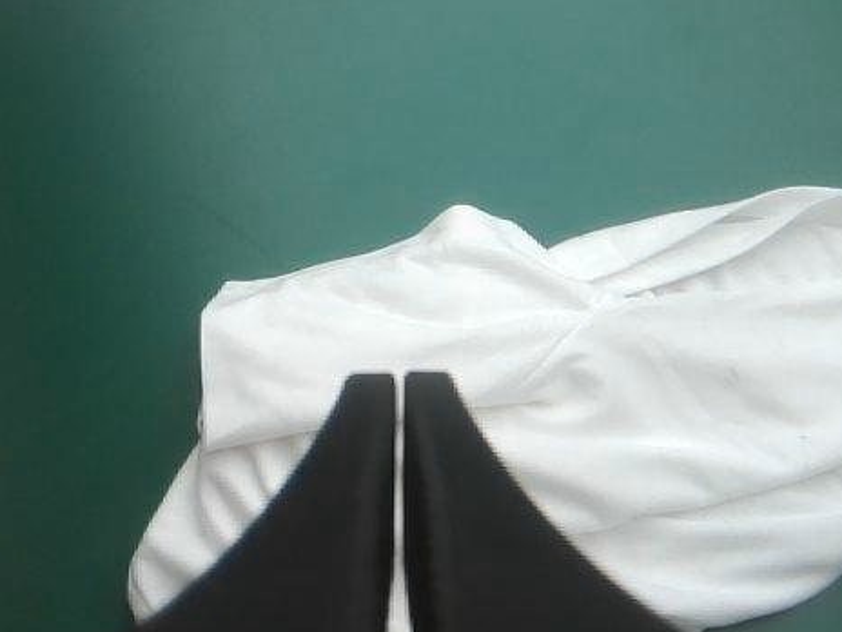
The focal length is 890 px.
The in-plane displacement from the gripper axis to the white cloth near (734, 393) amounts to 7in right and 7in down.
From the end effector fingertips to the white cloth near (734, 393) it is 15in.
